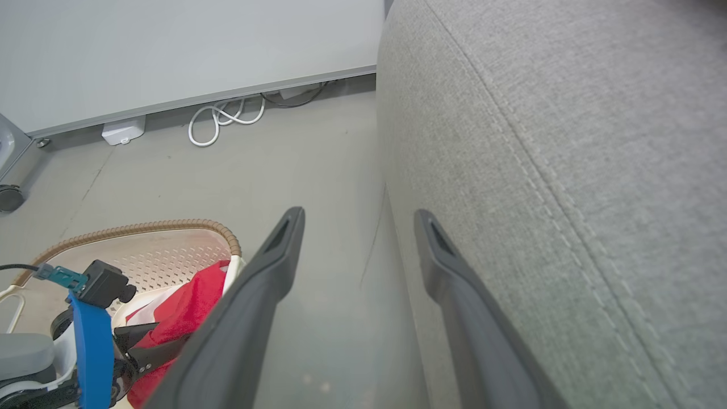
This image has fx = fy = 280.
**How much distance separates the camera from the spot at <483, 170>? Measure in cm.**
13.3 centimeters

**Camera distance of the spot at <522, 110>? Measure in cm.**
12.7 centimeters

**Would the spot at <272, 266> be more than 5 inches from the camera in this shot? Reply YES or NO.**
NO

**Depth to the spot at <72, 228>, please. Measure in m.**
0.547 meters

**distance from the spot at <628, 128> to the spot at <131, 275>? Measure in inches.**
21.4 inches

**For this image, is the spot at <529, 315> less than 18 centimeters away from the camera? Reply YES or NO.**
YES

